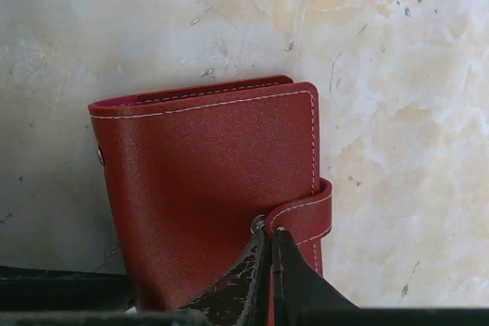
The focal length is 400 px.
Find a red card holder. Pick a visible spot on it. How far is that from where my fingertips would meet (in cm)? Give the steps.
Where the fingertips would meet: pixel (273, 236), depth ≈ 14.9 cm
Red card holder: pixel (209, 148), depth ≈ 13.7 cm
Forward = object depth − fingertip depth = 13.7 − 14.9 = -1.2 cm
Right of the fingertips ≈ -2.2 cm
Down from the fingertips ≈ -3.2 cm
Straight-line distance = √(forward² + right² + down²) = √((-1.2)² + (-2.2)² + (-3.2)²) = 4.1 cm
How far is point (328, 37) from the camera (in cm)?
15.7
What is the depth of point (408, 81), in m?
0.178
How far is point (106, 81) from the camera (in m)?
0.132
